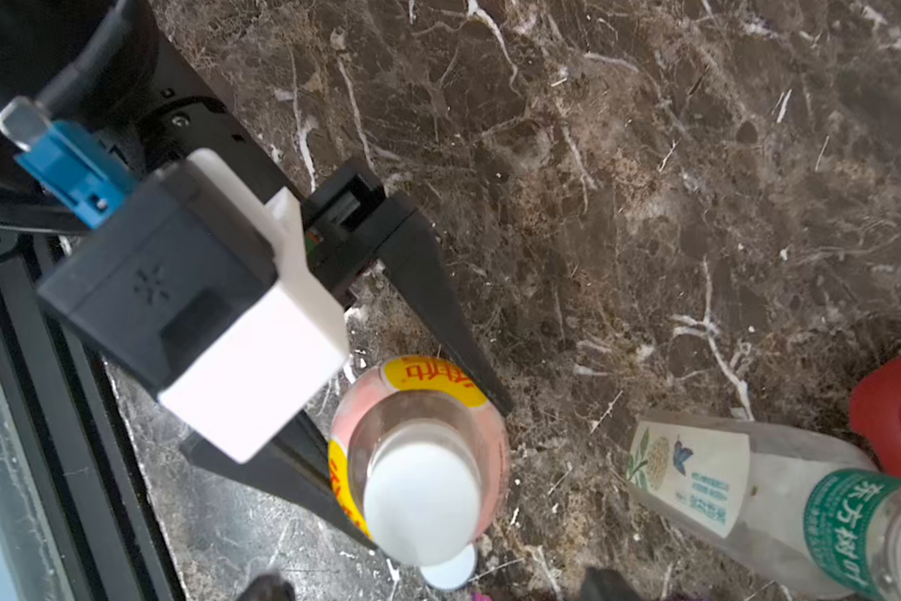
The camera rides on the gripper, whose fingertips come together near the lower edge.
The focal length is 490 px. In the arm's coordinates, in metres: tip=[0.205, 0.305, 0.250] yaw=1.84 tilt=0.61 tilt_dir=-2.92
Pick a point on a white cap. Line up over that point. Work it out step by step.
White cap: at (406, 525)
Going straight down, the gripper lands at: (434, 535)
Offset right in the image ≈ -0.008 m
Offset up in the image ≈ 0.002 m
Image right, in the arm's axes = (cos(yaw), sin(yaw)) = (cos(1.84), sin(1.84)) = (-0.266, 0.964)
Image up, in the arm's axes = (-sin(yaw), cos(yaw)) = (-0.964, -0.266)
Move = offset right * image right + offset up * image up = -0.008 * (-0.266, 0.964) + 0.002 * (-0.964, -0.266) = (0.000, -0.008) m
Goal = tip + move = (0.205, 0.305) + (0.000, -0.008) = (0.205, 0.297) m
Distance to move = sqrt(0.000^2 + (-0.008)^2) = 0.008 m
Already lined up (within 0.02 m)? 0.008 < 0.02, so yes
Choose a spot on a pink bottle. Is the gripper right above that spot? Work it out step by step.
Pink bottle: at (456, 467)
Going straight down, the gripper lands at: (434, 535)
Offset right in the image ≈ 0.006 m
Offset up in the image ≈ 0.018 m
Image right, in the arm's axes = (cos(yaw), sin(yaw)) = (cos(1.84), sin(1.84)) = (-0.266, 0.964)
Image up, in the arm's axes = (-sin(yaw), cos(yaw)) = (-0.964, -0.266)
Move = offset right * image right + offset up * image up = 0.006 * (-0.266, 0.964) + 0.018 * (-0.964, -0.266) = (-0.019, 0.001) m
Goal = tip + move = (0.205, 0.305) + (-0.019, 0.001) = (0.186, 0.306) m
Distance to move = sqrt((-0.019)^2 + 0.001^2) = 0.019 m
Lined up (within 0.02 m)? 0.019 < 0.02, so yes
